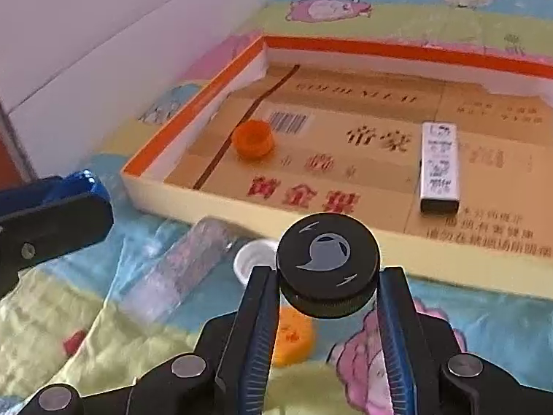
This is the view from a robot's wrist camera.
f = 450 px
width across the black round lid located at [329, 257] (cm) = 3
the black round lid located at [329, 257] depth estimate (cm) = 12
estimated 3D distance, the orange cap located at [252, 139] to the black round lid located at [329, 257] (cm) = 22
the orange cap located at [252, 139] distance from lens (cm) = 33
